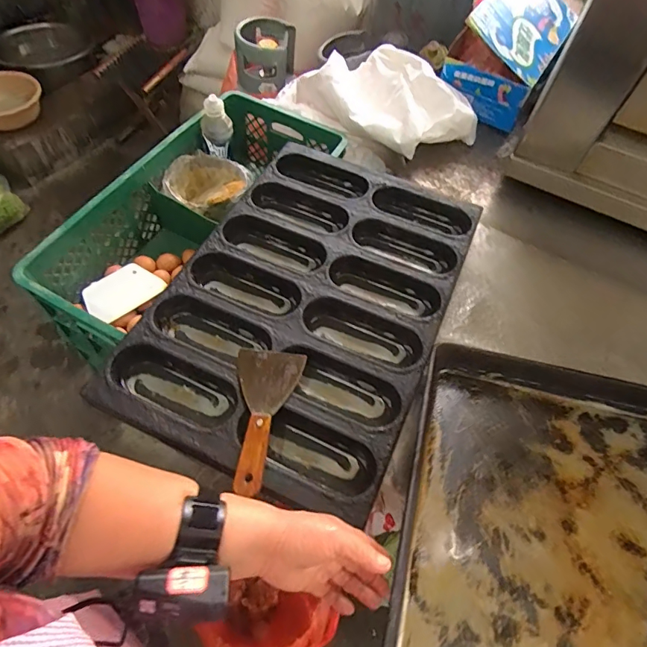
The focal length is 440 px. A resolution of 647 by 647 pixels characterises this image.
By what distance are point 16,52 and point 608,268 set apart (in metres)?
2.526

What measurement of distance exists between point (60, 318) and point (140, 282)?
159 millimetres

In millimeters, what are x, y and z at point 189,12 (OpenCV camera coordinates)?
(-680, -1582, 2232)

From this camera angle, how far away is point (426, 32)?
1.251 meters

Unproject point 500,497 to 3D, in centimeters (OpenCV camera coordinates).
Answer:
(21.1, 20.8, 52.4)

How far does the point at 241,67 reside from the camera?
1363 millimetres

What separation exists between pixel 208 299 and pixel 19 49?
2133 millimetres

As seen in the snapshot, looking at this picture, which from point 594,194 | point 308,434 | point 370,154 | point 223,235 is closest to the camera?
point 308,434

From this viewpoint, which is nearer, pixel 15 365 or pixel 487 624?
pixel 487 624

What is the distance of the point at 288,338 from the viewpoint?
63.0 cm

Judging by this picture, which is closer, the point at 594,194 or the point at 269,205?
the point at 269,205

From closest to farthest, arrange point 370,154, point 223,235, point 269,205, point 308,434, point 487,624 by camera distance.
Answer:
point 487,624
point 308,434
point 223,235
point 269,205
point 370,154

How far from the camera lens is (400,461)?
0.595 m

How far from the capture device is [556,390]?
0.635m

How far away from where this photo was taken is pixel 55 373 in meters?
1.407

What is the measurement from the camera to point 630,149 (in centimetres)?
84.1

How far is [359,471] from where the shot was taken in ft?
1.873

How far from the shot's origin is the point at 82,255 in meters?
0.833

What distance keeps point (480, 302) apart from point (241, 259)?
1.337ft

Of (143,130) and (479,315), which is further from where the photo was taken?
(143,130)

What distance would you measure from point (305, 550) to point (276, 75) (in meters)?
1.310

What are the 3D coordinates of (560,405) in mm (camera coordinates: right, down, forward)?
(338, 116, 626)

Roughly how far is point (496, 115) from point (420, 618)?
103.3cm
